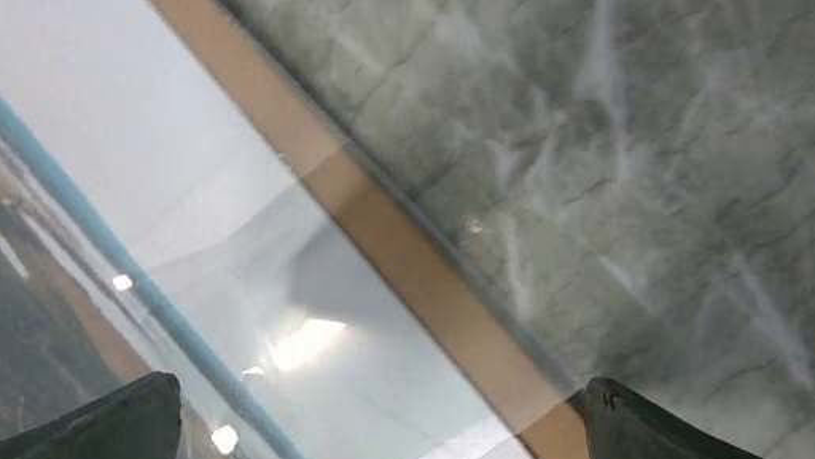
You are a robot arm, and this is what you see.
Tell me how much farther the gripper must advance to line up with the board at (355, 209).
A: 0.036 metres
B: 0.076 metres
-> A: 0.036 metres
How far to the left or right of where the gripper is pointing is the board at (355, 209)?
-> left: 0.006 metres
